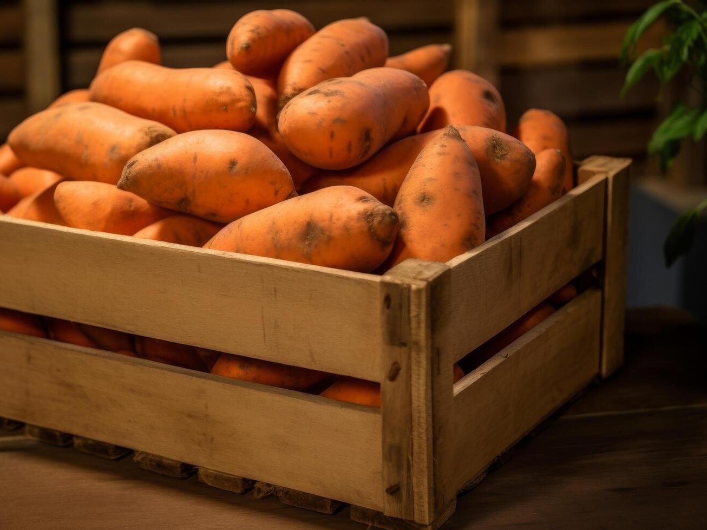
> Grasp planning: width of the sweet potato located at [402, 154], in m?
0.085 m
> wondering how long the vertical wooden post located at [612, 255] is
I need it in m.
0.210 m
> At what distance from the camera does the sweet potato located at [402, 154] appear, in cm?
138.0 cm
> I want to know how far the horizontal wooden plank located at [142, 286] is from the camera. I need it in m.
1.320 m
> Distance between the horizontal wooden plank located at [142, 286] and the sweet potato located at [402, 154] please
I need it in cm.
26.8 cm
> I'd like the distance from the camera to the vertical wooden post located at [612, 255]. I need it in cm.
150.1 cm
